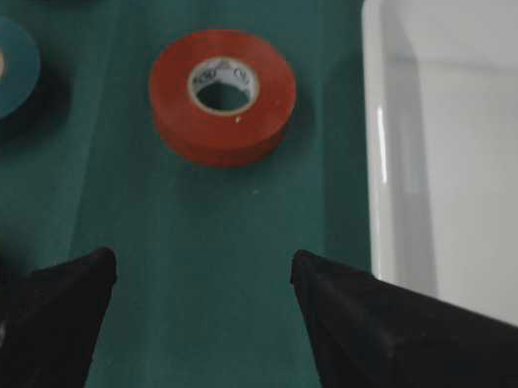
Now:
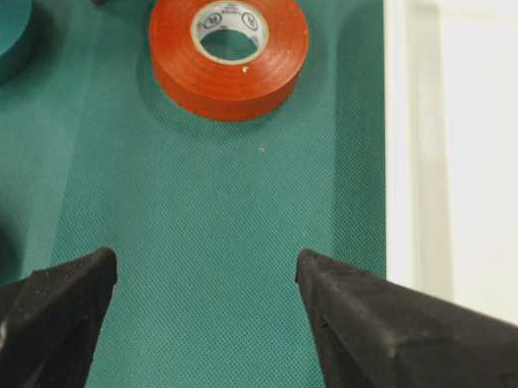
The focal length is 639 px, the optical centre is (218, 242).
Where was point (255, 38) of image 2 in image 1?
[246, 91]
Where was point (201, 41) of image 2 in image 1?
[197, 95]
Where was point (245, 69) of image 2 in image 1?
[238, 119]
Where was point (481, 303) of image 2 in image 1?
hidden
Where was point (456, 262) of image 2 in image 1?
[442, 292]
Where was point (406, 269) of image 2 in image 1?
hidden
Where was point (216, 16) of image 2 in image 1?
[211, 71]
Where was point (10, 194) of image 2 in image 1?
[21, 239]
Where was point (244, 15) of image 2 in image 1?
[236, 70]
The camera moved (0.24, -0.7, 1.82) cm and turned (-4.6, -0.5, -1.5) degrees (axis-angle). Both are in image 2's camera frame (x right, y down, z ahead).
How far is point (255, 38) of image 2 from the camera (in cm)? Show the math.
Match in image 1: (246, 91)
Lens distortion: small
Corrected for the turn = (246, 91) rotated by (4.6, 0.5, 1.5) degrees = (257, 36)
Disparity in x = 257 − 255 = 2 px, too small to triangulate
Estimated depth ≈ 31.1 cm
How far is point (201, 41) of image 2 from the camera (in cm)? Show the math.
Match in image 1: (197, 95)
Lens distortion: small
Corrected for the turn = (197, 95) rotated by (4.6, 0.5, 1.5) degrees = (207, 39)
Disparity in x = 207 − 201 = 6 px, too small to triangulate
Estimated depth ≈ 31.3 cm
